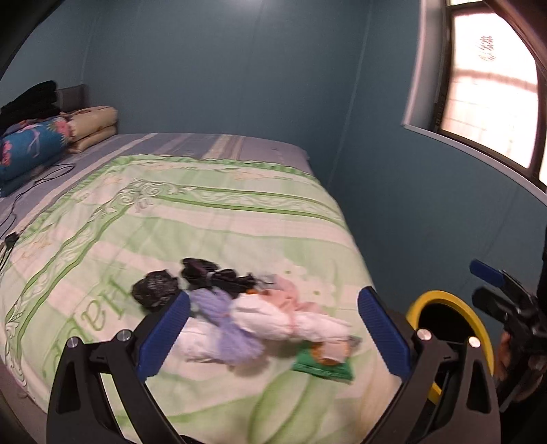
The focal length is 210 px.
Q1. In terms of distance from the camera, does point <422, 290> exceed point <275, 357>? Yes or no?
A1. yes

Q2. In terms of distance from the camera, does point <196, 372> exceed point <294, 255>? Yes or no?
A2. no

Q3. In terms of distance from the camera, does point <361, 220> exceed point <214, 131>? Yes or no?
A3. no

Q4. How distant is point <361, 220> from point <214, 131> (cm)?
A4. 133.6 cm

